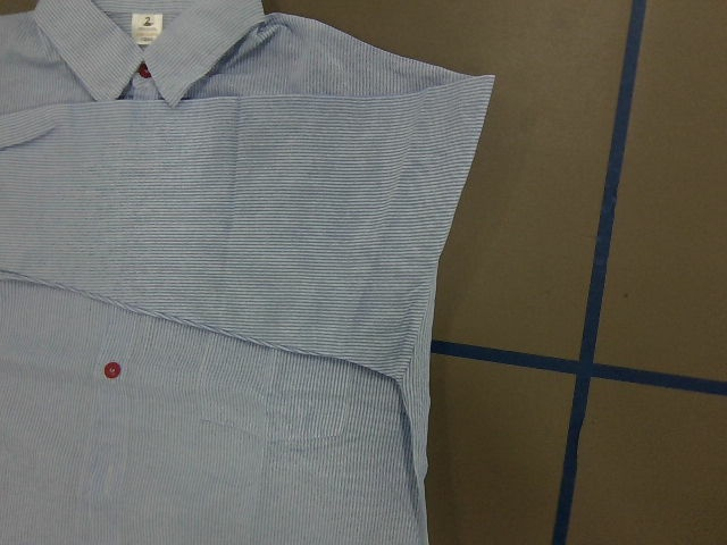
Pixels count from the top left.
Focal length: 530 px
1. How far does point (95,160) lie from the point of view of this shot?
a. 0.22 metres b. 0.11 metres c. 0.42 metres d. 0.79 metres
c. 0.42 metres
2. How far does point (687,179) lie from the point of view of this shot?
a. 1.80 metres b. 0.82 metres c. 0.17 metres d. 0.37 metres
d. 0.37 metres
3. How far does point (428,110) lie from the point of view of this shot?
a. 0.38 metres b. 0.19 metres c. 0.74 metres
a. 0.38 metres
